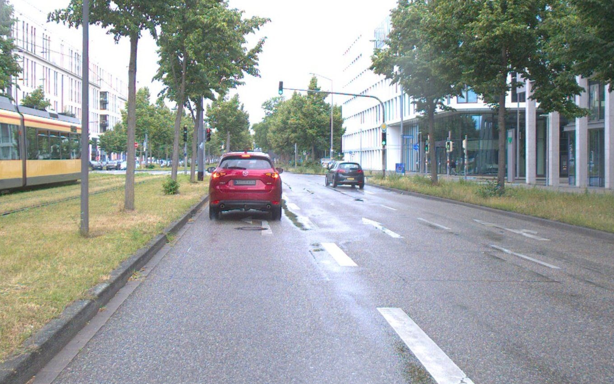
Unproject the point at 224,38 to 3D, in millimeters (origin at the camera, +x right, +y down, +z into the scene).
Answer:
(-2892, -5172, 25351)

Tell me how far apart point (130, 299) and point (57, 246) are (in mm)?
3435

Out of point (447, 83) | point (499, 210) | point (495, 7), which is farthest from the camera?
point (447, 83)

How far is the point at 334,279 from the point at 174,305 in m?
2.39

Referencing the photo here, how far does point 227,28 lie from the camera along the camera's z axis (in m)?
24.6

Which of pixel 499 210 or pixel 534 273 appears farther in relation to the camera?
pixel 499 210

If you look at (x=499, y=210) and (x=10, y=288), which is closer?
(x=10, y=288)

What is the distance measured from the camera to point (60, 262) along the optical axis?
335 inches

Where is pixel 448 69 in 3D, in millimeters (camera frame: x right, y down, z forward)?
(5808, -4830, 30152)

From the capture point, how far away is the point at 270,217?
19.0 metres

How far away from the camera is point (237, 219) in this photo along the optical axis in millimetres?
17799

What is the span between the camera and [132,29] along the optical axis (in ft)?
47.2

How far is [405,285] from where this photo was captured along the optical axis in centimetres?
889

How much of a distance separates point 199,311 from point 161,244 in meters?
5.05

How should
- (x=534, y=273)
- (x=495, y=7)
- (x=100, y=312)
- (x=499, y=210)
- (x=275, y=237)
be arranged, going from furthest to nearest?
(x=495, y=7), (x=499, y=210), (x=275, y=237), (x=534, y=273), (x=100, y=312)

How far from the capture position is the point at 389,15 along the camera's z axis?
126ft

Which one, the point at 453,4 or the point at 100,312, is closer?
the point at 100,312

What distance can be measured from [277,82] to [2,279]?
133 ft

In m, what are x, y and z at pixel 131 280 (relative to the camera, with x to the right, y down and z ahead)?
(-2.17, 1.05, 8.92)

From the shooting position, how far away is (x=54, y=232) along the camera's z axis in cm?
1317

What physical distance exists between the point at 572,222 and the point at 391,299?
36.4ft

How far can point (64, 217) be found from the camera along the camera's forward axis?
54.7 ft

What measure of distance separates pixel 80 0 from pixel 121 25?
3.24 feet
